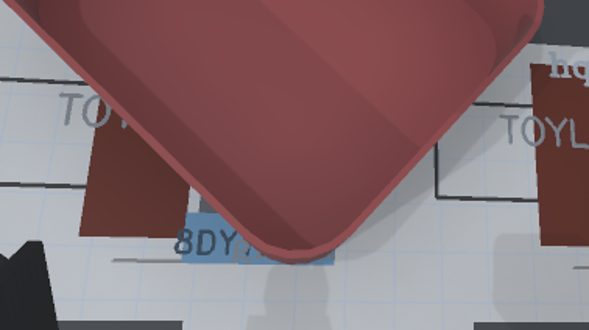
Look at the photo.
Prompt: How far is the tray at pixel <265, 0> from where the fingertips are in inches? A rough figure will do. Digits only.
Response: 7

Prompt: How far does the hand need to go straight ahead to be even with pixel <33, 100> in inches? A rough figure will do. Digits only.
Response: 5

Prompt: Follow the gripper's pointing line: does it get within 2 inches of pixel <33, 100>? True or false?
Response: false

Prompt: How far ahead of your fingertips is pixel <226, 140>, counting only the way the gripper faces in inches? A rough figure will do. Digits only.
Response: 5

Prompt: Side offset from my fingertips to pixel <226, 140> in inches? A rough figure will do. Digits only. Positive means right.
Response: -2

